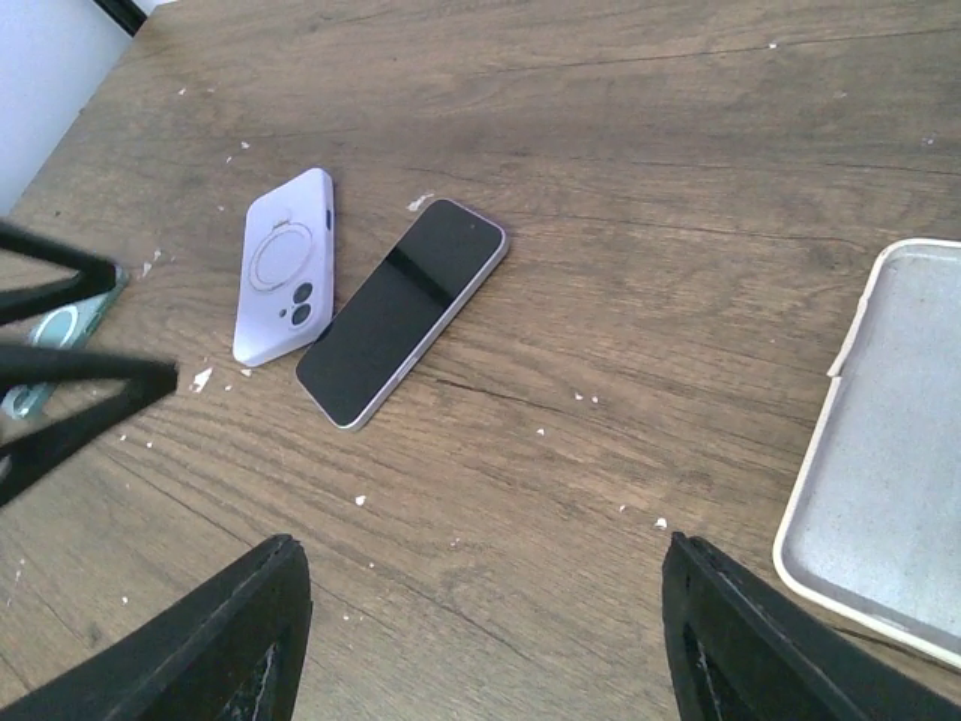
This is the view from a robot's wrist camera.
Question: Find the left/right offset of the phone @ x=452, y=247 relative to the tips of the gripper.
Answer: Left: 2.0 cm.

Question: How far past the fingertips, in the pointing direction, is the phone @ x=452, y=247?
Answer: 27.3 cm.

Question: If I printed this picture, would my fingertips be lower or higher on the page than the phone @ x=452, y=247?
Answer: Lower.

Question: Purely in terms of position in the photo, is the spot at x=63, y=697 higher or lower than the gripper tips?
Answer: Lower.

